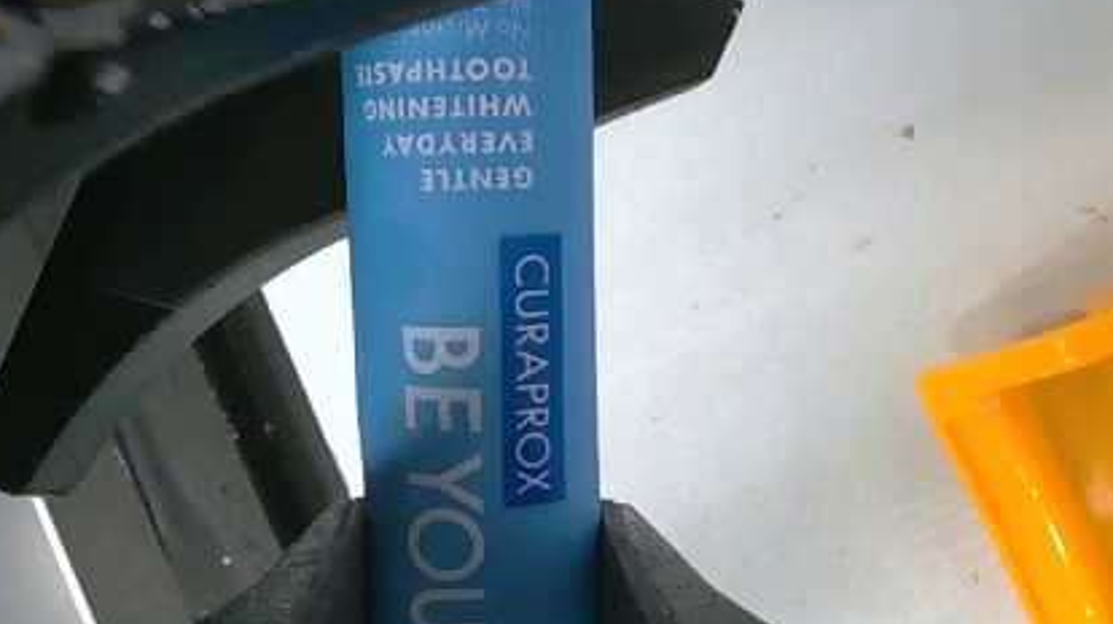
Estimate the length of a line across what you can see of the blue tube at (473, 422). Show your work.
Actual span ≈ 2.8 cm
Opposite edges: (362, 426), (596, 419)
Span in pixels = √((596 − 362)² + (426 − 419)²) = 234 px
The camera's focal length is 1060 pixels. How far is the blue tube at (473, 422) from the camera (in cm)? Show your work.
Depth = focal length × actual span ÷ span in pixels = 1060 × 2.8 ÷ 234 = 12.7 cm
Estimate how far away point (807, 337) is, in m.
0.349
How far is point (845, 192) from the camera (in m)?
0.337
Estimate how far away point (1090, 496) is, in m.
0.318
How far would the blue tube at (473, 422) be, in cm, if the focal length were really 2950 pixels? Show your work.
Depth = focal length × actual span ÷ span in pixels = 2950 × 2.8 ÷ 234 = 35.3 cm
